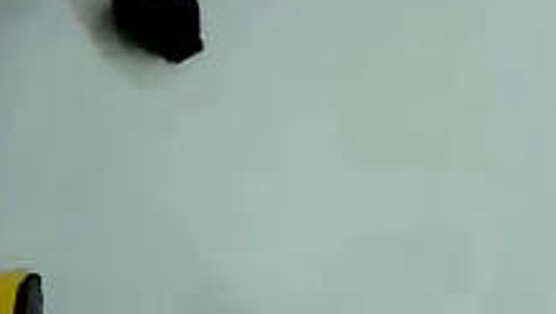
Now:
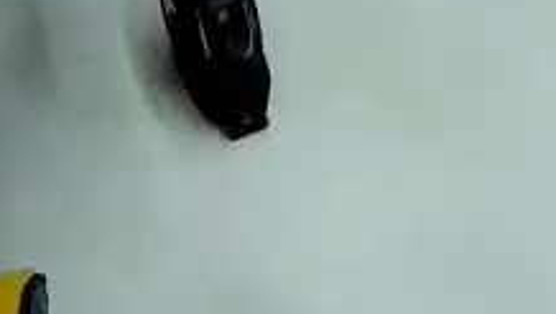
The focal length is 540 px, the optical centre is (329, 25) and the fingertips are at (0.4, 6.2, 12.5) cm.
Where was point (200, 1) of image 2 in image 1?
out of view
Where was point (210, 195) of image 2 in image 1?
[159, 114]
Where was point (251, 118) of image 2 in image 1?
[188, 42]
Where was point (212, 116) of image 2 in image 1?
[154, 48]
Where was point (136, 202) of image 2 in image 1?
[102, 125]
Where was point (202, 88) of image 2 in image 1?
[141, 27]
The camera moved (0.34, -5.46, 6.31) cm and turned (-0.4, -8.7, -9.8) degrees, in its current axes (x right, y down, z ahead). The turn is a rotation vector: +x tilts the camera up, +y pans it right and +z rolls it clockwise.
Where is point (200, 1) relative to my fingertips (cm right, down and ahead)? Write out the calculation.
Match in image 1: out of view, so can't triangulate
Depth ≈ 27.6 cm
Right of the camera ≈ -6.8 cm
Down from the camera ≈ -1.3 cm
Offset = (right, down, depth) − fingertips = (-6.8, -1.3, 27.6) − (0.4, 6.2, 12.5) = (-7.2, -7.5, 15.1) cm
Between the fingers? no
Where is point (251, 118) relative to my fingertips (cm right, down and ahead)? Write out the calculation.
Match in image 1: (188, 42)
Lens distortion: small
Without the rotation = (188, 42) rotated by (0.4, 8.7, 9.8) degrees = (272, 21)
Parallax in y = 21 − 118 = -97 px
Pixels from centre = 21 − 25 = -4 px
Depth = (focal length × move down − pixels from centre × move ahead) / parallax = (540 × (-5.46) − (-4) × 6.31) / (-97) = (-2948.4 − (-25.24)) / (-97) = -2923.16 / (-97) = 30.1 cm
Right of the camera = (x − centre x) × depth / focal length = (251 − 329) × 30.1 / 540 = -4.3 cm
Down from the camera = (y − centre y) × depth / focal length = (118 − 25) × 30.1 / 540 = 5.2 cm
Offset = (right, down, depth) − fingertips = (-4.3, 5.2, 30.1) − (0.4, 6.2, 12.5) = (-4.7, -1.0, 17.6) cm
Between the fingers? no
